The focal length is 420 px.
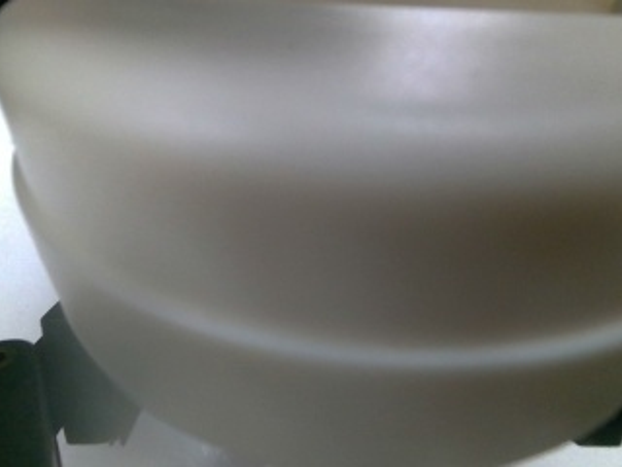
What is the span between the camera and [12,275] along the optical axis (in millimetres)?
170

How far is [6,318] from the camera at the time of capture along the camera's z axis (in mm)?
152

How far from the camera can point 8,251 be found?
7.10 inches

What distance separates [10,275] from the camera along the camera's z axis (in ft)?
0.557

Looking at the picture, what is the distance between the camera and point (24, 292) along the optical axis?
0.534 ft

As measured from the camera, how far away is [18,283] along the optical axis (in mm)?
166

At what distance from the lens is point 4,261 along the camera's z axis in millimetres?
175

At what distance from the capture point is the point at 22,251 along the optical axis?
7.12 inches

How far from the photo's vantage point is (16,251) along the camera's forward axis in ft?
0.593
